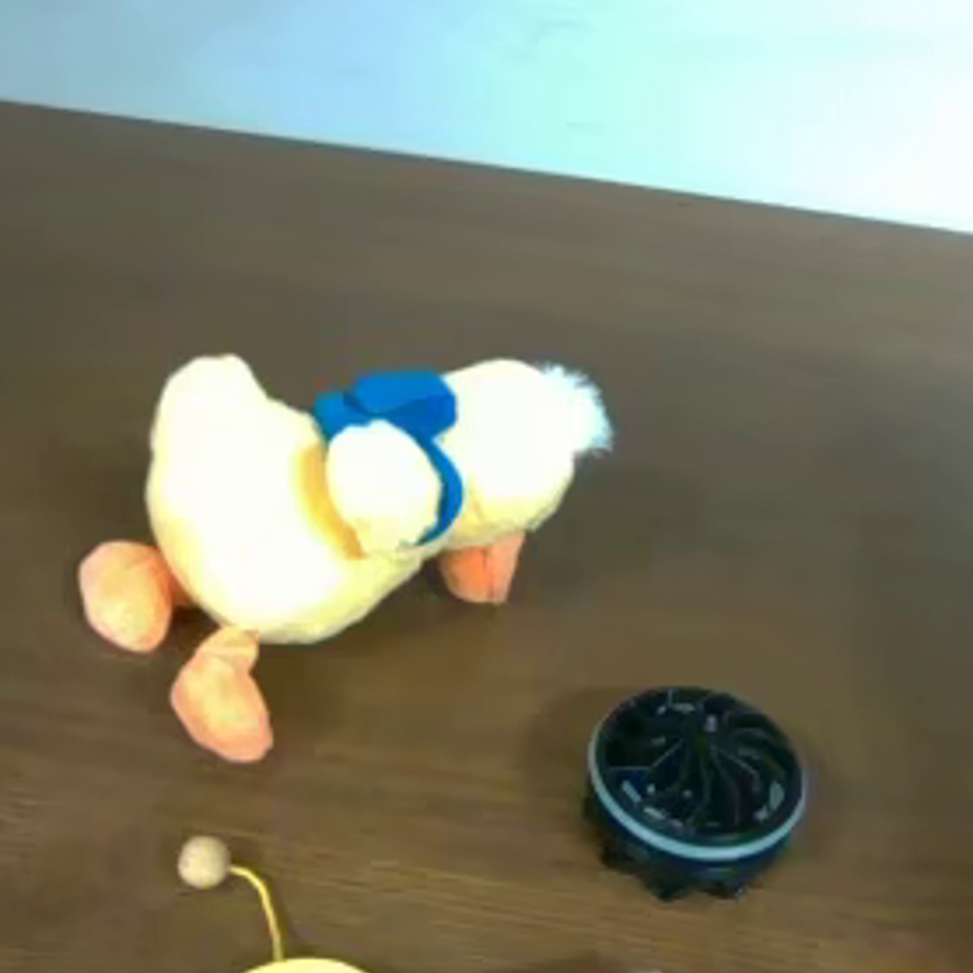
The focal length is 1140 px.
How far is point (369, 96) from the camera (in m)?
0.576
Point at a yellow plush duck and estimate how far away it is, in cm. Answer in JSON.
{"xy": [309, 505], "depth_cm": 28.0}
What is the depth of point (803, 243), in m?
0.545
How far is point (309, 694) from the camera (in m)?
0.309
